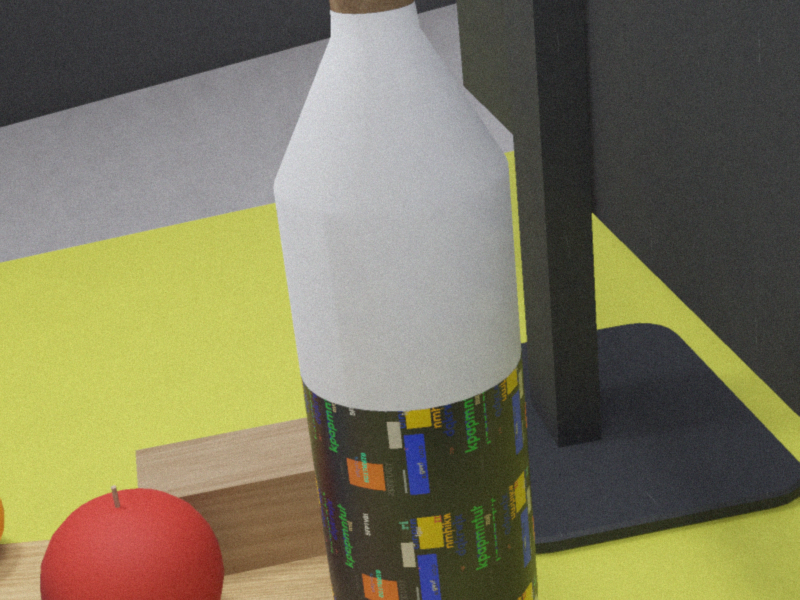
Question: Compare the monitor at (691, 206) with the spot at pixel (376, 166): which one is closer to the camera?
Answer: the spot at pixel (376, 166)

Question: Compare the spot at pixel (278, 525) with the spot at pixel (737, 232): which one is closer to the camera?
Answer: the spot at pixel (737, 232)

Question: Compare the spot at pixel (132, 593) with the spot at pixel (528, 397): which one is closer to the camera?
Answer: the spot at pixel (132, 593)

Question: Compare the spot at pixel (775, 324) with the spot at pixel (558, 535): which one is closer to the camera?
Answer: the spot at pixel (775, 324)

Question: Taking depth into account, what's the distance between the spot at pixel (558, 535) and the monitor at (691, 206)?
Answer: 19.6 cm

